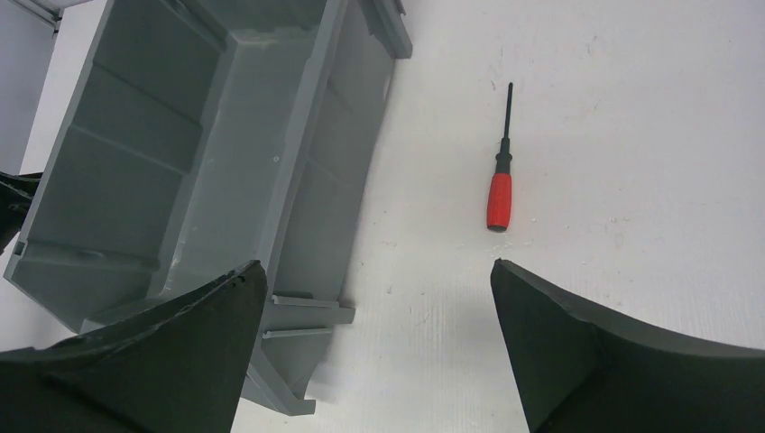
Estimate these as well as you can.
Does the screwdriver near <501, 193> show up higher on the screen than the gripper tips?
Yes

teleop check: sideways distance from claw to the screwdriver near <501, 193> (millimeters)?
Right by 116 mm

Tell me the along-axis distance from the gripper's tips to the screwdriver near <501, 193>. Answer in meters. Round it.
0.18 m

